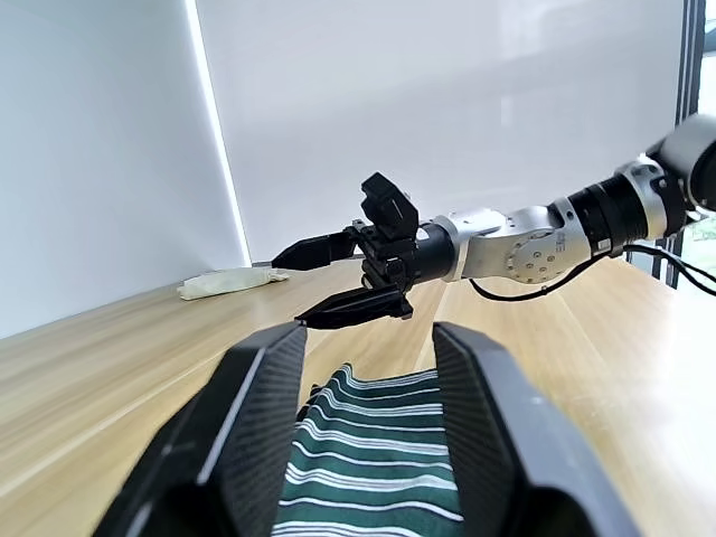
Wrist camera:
Which of the two, the point at column 452, row 92 or the point at column 11, row 512, is further from the camera? The point at column 452, row 92.
depth of the point at column 87, row 154 relative to the point at column 455, row 270, how much more ~38.8 centimetres.
Tell me if the point at column 141, row 220 is farther away than the point at column 119, row 429. (Y/N) Y.
